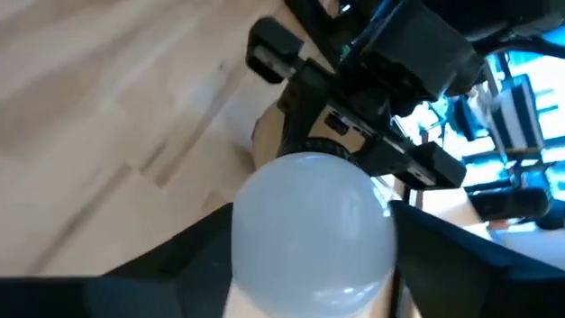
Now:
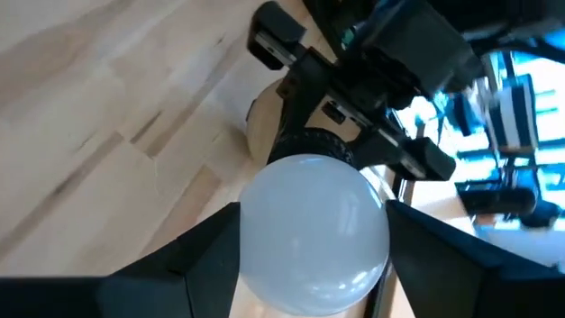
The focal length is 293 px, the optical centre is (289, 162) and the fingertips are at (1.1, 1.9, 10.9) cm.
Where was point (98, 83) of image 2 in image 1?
[105, 116]
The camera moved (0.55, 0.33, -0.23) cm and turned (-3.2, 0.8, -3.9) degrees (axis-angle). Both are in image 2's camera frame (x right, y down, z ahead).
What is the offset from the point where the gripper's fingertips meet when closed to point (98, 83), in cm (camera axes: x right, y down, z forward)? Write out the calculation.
Match in image 1: (105, 116)
Lens distortion: small
Corrected for the turn = (105, 116) rotated by (3.2, -0.8, 3.9) degrees = (101, 86)
Disparity in x = 101 - 98 = 3 px, too small to triangulate
Depth by eye ≈ 25.6 cm
Right of the camera ≈ -16.9 cm
Down from the camera ≈ -7.0 cm
Offset = (right, down, depth) - fingertips = (-16.9, -7.0, 25.6) - (1.1, 1.9, 10.9) = (-18.0, -8.9, 14.7) cm
Between the fingers? no
